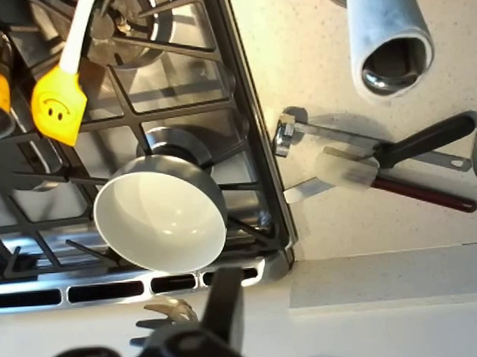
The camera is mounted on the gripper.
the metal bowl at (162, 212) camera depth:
78.9 centimetres
